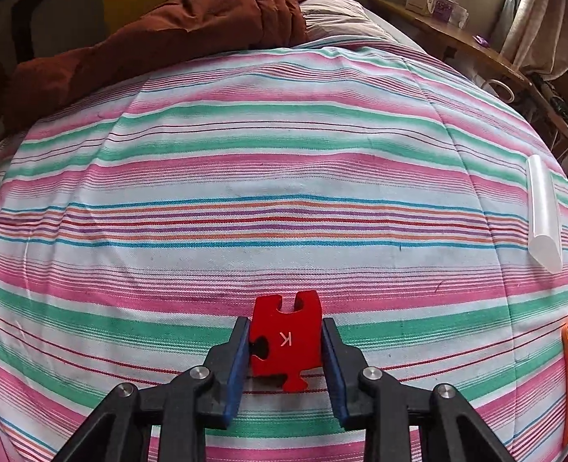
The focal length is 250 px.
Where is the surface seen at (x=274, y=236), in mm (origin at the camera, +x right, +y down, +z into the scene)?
(-6, 3, 142)

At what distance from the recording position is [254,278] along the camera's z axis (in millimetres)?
130

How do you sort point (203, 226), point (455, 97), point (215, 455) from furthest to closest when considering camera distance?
point (455, 97) → point (203, 226) → point (215, 455)

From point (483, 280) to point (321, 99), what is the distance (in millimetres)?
197

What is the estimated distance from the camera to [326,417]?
3.75 inches

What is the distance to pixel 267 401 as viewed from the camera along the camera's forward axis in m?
0.099

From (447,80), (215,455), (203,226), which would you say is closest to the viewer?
(215,455)

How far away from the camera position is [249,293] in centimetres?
12.6

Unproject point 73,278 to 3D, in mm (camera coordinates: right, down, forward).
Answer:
(-138, 27, 122)

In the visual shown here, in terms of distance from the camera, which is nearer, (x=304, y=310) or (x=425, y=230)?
(x=304, y=310)

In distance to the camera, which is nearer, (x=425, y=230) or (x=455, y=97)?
(x=425, y=230)

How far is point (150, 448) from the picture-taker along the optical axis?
0.078m

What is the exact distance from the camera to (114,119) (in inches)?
7.75

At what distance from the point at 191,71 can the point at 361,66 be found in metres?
0.194

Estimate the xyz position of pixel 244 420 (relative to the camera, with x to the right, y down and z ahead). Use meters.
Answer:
(-0.019, 0.088, 0.094)

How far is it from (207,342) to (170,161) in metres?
0.128

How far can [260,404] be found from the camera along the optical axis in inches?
3.87

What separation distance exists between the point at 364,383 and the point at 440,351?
0.078 m

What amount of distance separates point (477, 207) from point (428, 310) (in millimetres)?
106

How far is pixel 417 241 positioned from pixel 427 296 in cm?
3.6

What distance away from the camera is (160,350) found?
10.8cm

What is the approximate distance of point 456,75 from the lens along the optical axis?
294 millimetres

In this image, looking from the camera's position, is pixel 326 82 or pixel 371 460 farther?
pixel 326 82
